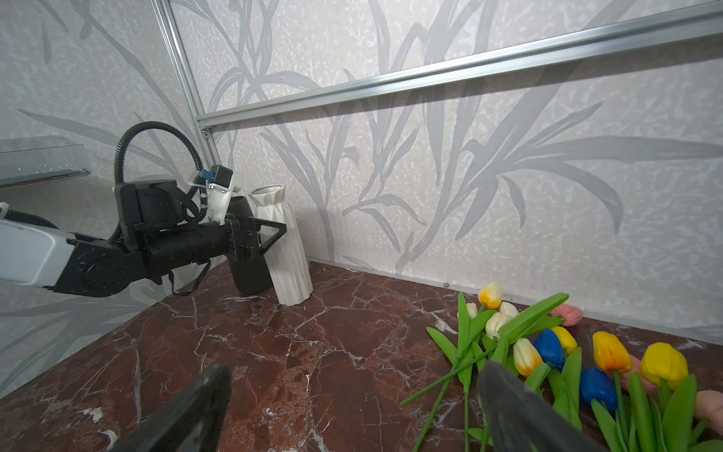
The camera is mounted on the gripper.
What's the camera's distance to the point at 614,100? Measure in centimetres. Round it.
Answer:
35 centimetres
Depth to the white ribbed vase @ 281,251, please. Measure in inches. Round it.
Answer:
21 inches
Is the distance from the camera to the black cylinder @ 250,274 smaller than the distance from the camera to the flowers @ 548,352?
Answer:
No
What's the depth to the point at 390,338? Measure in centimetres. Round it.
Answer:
45 centimetres
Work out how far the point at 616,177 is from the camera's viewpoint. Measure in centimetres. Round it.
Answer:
38 centimetres
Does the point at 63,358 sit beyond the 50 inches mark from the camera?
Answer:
No
